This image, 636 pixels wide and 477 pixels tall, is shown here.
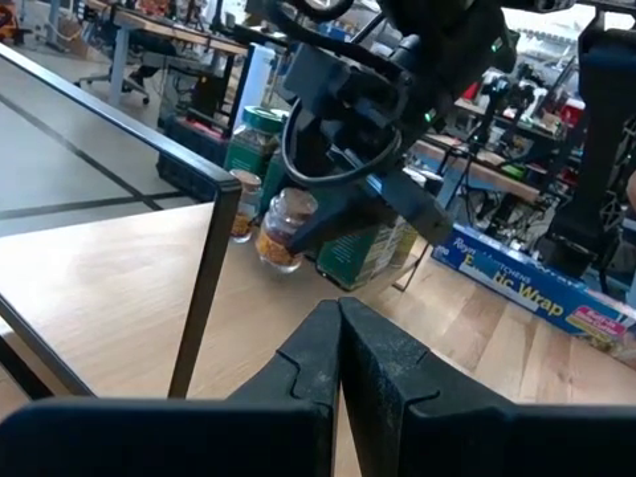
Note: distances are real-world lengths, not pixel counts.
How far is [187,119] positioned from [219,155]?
18.90 inches

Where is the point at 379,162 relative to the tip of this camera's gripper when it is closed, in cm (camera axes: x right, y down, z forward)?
(3.5, -6.8, 16.6)

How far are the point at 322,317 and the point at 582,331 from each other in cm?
61.9

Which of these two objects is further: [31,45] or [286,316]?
[31,45]

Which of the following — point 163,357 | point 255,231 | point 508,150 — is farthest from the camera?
point 508,150

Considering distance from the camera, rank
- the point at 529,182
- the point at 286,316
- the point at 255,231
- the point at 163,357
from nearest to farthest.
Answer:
the point at 163,357
the point at 286,316
the point at 255,231
the point at 529,182

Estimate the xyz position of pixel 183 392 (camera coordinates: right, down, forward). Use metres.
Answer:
(-0.054, 0.062, 0.167)

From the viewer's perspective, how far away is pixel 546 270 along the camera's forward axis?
1.980ft

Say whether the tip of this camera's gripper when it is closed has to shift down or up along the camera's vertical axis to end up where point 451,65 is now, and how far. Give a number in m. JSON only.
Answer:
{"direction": "up", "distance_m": 0.134}

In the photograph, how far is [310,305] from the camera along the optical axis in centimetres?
36.0

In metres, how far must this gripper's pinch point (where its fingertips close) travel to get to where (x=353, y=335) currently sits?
0.027

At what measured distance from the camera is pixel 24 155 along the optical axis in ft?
7.255

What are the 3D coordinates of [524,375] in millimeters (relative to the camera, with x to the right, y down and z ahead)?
(217, 145, 461)

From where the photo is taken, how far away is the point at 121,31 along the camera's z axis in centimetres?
303.8

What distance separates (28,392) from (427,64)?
1.056 ft

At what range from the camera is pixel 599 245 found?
61.0 centimetres

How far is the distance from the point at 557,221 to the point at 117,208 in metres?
1.965

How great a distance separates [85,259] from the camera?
0.980ft

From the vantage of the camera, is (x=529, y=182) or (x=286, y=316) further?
(x=529, y=182)

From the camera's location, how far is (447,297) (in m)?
0.569

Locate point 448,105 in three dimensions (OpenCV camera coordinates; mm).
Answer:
(90, -92, 303)

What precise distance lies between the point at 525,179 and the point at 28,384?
2.279 meters

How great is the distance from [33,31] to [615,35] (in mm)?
5420

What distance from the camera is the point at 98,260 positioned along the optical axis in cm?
30.3

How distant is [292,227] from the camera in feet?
1.175

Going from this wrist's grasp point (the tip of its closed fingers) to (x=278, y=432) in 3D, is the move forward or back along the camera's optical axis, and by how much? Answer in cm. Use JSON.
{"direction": "back", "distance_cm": 7.6}

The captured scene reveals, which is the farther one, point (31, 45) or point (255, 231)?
point (31, 45)
